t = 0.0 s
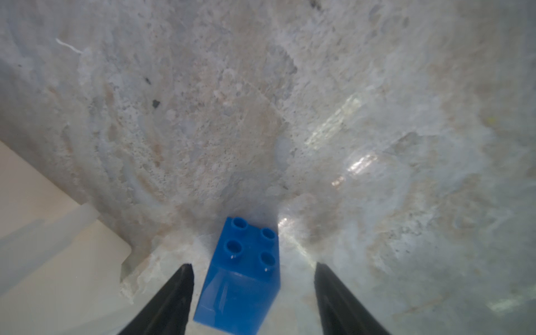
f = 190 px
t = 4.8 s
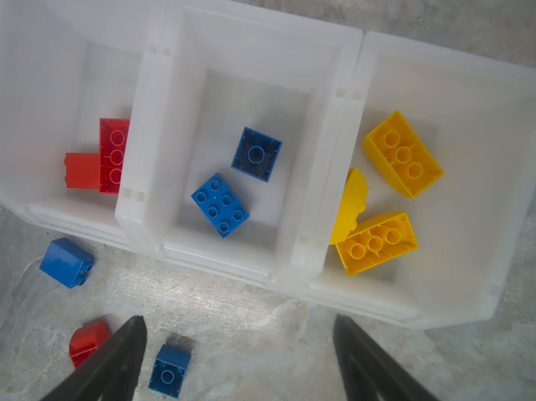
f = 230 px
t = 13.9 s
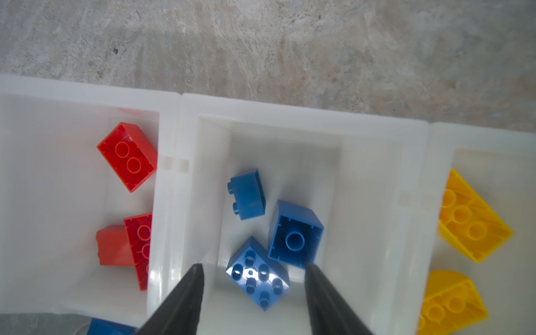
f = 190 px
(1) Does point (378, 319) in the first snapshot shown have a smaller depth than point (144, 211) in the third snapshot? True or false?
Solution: True
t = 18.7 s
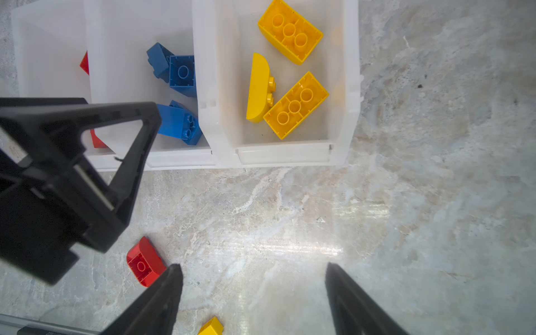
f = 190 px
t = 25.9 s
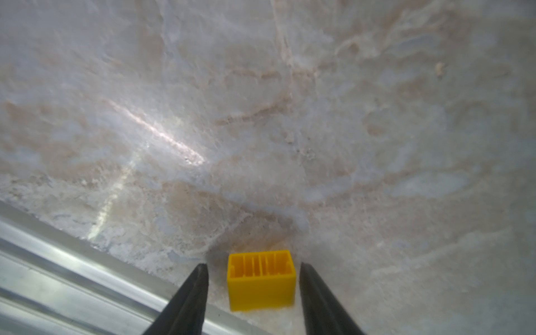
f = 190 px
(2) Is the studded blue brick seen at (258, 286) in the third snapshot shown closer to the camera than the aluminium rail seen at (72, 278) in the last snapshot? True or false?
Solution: False
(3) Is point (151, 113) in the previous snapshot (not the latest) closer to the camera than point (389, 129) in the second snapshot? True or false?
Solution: True
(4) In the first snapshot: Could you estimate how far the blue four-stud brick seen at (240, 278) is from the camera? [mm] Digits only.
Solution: 81
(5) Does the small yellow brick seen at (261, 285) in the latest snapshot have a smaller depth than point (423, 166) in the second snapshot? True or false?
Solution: True
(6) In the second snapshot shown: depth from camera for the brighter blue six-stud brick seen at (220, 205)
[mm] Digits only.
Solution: 202
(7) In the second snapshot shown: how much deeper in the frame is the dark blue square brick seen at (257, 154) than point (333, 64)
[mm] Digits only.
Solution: 34
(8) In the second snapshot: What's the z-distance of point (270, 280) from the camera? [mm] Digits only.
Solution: 186
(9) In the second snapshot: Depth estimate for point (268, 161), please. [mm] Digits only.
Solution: 184
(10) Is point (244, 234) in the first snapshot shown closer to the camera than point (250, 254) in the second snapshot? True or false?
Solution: True
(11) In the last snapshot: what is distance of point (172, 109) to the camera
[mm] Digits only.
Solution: 76
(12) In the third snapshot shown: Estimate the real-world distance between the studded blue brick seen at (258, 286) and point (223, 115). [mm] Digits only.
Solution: 137
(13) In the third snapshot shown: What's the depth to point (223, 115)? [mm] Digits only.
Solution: 96
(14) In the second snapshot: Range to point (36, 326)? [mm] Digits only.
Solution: 221
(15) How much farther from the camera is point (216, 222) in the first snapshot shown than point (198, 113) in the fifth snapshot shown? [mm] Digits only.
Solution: 34
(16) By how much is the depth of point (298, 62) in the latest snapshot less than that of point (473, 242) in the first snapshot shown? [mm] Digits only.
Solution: 26
